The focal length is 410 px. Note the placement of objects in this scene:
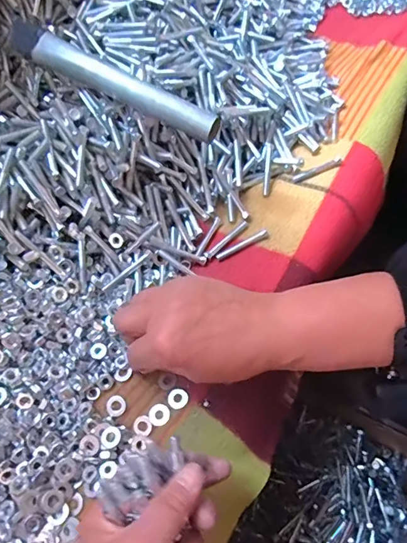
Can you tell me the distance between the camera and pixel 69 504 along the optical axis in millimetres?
319

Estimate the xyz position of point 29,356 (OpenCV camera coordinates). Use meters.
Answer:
(-0.147, 0.072, 0.345)

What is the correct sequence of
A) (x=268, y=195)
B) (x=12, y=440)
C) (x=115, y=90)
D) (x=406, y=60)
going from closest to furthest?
1. (x=12, y=440)
2. (x=115, y=90)
3. (x=268, y=195)
4. (x=406, y=60)

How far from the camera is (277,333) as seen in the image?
11.62 inches

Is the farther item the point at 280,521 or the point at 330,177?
the point at 280,521

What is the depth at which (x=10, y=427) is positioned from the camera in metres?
0.323

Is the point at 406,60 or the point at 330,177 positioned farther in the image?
the point at 406,60

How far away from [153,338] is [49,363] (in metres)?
0.119

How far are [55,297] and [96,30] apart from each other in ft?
0.971

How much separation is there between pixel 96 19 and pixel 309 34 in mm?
308

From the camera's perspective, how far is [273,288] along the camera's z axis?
380 mm

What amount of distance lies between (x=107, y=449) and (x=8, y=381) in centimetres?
9.8

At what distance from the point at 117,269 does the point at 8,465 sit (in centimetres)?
18.6

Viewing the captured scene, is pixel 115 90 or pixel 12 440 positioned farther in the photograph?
pixel 115 90

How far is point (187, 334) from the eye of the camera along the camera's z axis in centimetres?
28.5

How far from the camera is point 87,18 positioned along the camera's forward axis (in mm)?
457

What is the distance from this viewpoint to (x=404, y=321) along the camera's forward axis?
0.284 metres

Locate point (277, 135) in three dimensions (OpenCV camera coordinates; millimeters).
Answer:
(85, -154, 472)

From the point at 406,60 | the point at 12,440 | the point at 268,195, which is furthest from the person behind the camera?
the point at 406,60

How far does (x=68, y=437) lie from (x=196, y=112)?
0.966 ft

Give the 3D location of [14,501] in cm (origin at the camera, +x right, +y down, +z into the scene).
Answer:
(-14.7, 17.9, 31.2)

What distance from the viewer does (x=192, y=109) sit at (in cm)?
35.8

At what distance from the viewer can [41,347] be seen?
13.74 inches
